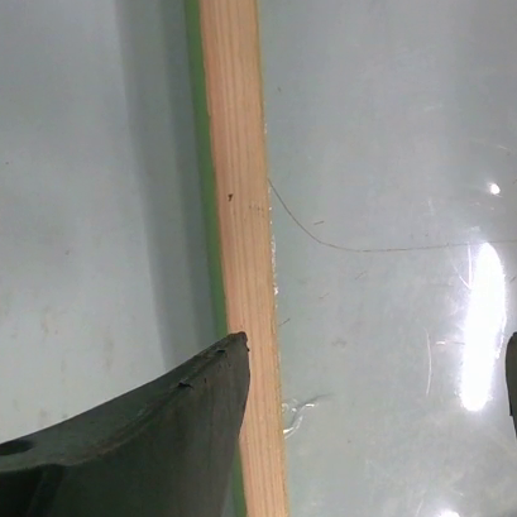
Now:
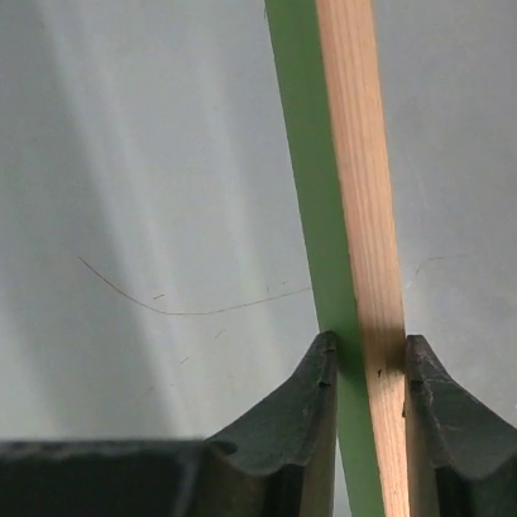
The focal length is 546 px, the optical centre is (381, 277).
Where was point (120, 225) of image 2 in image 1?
[305, 141]
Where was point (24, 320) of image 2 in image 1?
[199, 217]
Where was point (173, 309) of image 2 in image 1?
[329, 238]
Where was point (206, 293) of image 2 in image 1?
[360, 230]
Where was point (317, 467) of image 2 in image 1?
on the gripper
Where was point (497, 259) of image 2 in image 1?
out of view
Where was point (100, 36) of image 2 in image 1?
out of view
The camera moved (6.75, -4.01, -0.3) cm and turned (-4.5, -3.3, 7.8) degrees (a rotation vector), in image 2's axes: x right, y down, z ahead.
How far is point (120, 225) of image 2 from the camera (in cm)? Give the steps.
Match in image 1: (305, 141)
Lens distortion: small
Without the rotation = (305, 141) rotated by (4.5, 3.3, -7.8) degrees = (315, 105)
Shift in x = 315 - 120 = 195 px
Pixels from centre = 315 - 381 = -66 px
Depth = (focal length · move right - pixels from centre · move ahead) / shift = (546 · 6.75 - (-66) · (-0.3)) / 195 = (3685.5 - 19.8) / 195 = 3665.7 / 195 = 18.8 cm
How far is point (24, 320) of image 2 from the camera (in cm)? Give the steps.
Match in image 1: (199, 217)
Lens distortion: small
Without the rotation = (199, 217) rotated by (4.5, 3.3, -7.8) degrees = (222, 198)
Shift in x = 222 - 24 = 198 px
Pixels from centre = 222 - 381 = -159 px
Depth = (focal length · move right - pixels from centre · move ahead) / shift = (546 · 6.75 - (-159) · (-0.3)) / 198 = (3685.5 - 47.7) / 198 = 3637.8 / 198 = 18.4 cm
